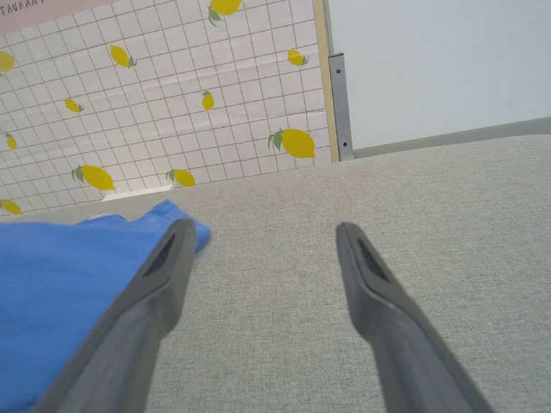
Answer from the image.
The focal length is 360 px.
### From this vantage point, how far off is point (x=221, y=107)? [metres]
Roughly 0.882 m from the viewpoint.

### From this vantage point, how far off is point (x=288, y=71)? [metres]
Roughly 0.833 m from the viewpoint.

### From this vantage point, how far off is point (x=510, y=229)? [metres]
Roughly 0.282 m from the viewpoint.

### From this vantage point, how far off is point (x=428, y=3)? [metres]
Roughly 0.915 m from the viewpoint.

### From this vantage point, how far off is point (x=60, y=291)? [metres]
Roughly 0.225 m from the viewpoint.

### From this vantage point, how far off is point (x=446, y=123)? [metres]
Roughly 1.080 m from the viewpoint.

